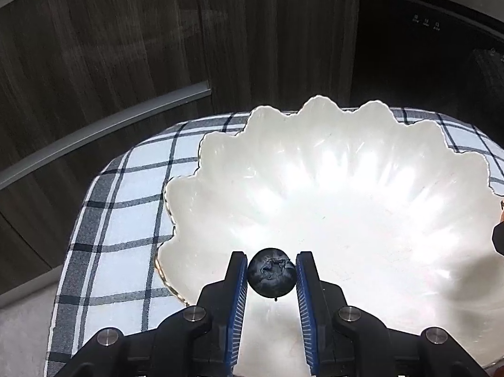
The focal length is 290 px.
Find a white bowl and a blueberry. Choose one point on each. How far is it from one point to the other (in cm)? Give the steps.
White bowl: pixel (368, 196), depth ≈ 27.9 cm
Blueberry: pixel (273, 273), depth ≈ 11.5 cm
Gap in the image plane ≈ 10.0 cm
Depth gap = 27.9 − 11.5 = 16.4 cm
Distance = √(gap in the image plane² + depth gap²) = √(10.0² + 16.4²) = 19.2 cm
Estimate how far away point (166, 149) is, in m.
0.342
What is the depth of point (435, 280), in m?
0.207
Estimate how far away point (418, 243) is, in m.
0.235
